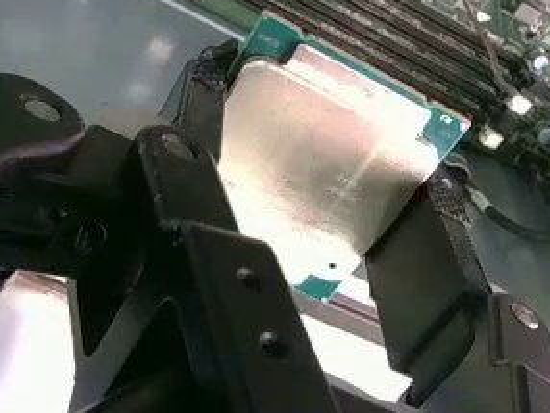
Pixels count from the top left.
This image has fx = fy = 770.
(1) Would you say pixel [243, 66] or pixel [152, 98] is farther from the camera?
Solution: pixel [152, 98]
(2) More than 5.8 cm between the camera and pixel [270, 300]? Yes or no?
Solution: yes
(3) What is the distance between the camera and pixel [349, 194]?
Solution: 15.4 cm
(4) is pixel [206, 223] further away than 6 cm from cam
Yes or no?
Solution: yes
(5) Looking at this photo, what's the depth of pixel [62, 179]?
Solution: 10.5 cm
